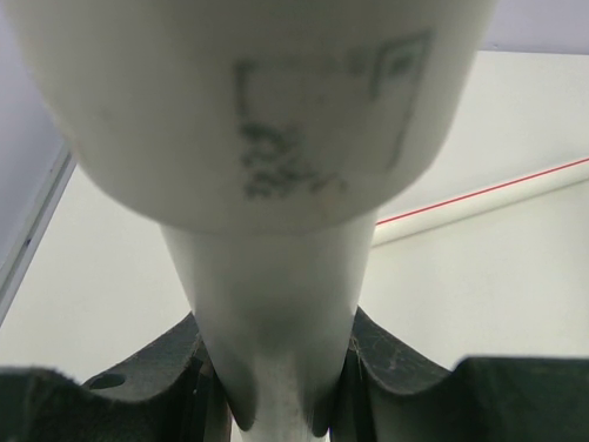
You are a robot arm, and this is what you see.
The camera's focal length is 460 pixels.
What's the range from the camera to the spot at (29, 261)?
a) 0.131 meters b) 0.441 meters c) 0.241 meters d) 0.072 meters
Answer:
b
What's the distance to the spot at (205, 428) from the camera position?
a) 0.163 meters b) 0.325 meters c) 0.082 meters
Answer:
c
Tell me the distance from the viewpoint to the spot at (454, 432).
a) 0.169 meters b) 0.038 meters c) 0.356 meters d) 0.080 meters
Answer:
b
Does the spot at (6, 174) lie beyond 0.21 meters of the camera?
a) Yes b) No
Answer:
a
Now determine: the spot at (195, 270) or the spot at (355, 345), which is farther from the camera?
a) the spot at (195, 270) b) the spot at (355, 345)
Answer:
b
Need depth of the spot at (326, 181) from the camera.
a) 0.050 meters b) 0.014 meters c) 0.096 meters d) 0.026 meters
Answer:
a
